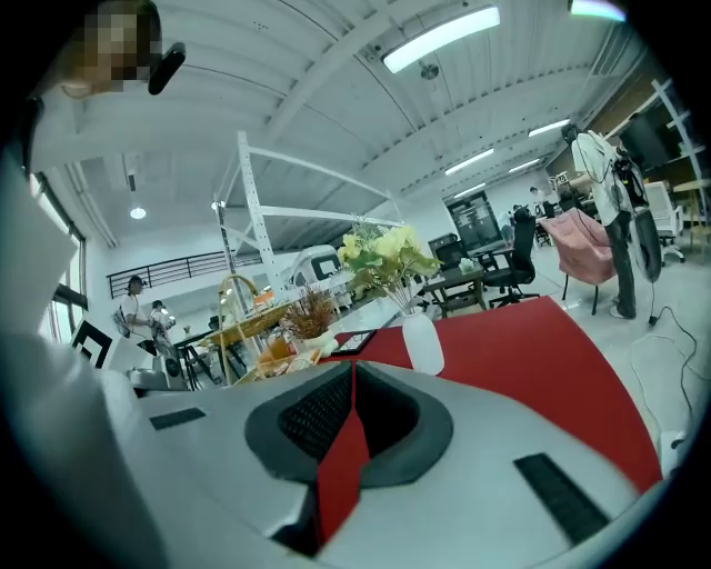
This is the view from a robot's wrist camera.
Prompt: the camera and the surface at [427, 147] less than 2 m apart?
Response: No

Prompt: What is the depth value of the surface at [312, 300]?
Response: Estimated at 54.0 cm.

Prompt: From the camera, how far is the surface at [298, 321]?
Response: Roughly 52.2 cm from the viewpoint.

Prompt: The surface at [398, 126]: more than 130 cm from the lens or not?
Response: Yes

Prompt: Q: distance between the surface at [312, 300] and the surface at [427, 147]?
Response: Roughly 375.2 cm in a straight line.

